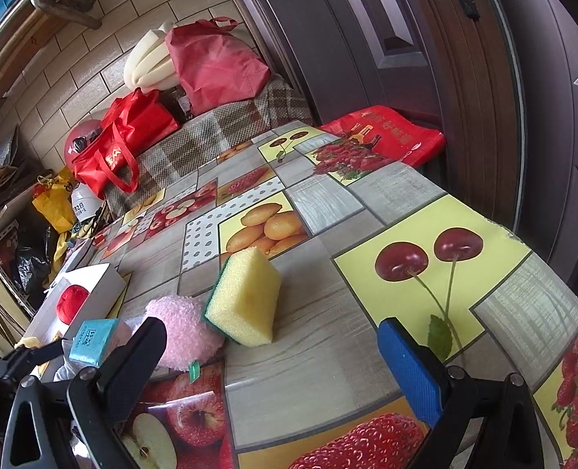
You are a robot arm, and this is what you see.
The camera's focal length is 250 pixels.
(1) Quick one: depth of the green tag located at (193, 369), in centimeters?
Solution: 14.6 cm
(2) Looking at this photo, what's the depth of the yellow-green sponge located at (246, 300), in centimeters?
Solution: 15.1 cm
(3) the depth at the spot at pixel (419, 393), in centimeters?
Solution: 6.4 cm
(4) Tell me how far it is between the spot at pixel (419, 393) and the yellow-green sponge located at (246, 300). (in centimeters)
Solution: 11.2 cm
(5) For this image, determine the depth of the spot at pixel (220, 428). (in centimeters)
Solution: 11.7 cm
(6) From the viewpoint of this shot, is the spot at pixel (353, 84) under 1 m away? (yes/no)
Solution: yes
